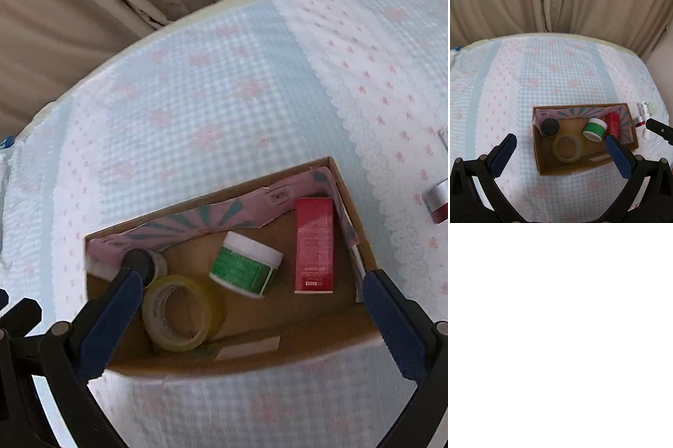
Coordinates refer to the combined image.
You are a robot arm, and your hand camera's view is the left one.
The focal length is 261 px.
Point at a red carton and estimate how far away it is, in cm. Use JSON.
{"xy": [314, 244], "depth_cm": 26.1}
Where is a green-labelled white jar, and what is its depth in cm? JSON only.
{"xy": [244, 264], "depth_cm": 25.2}
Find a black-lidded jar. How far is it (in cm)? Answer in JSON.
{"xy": [140, 262], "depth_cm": 30.4}
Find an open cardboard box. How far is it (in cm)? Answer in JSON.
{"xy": [334, 337], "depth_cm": 19.2}
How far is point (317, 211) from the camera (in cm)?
27.1
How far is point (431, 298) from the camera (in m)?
0.23
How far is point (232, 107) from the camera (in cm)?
39.9
